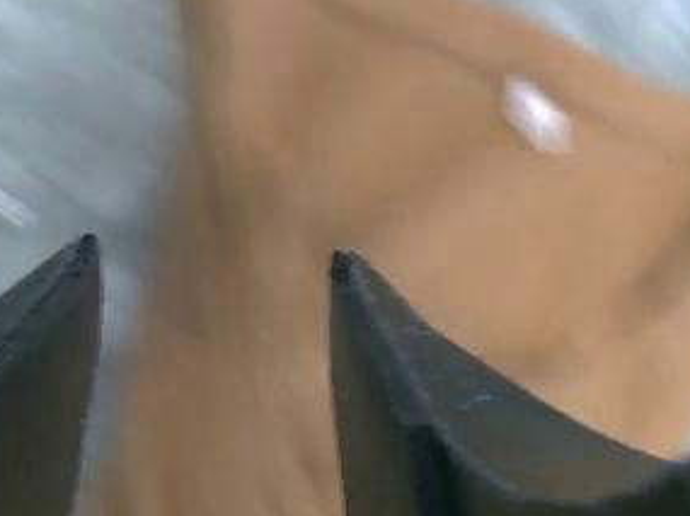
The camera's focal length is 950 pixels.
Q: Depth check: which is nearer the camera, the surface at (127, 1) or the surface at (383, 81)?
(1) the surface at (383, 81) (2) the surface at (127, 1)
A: (2) the surface at (127, 1)
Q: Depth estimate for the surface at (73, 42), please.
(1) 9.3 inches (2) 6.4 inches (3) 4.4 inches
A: (1) 9.3 inches
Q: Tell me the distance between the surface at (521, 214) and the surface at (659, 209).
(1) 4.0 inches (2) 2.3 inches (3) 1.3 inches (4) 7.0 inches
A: (2) 2.3 inches
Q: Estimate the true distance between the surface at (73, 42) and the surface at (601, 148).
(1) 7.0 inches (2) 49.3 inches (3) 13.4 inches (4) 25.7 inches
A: (1) 7.0 inches
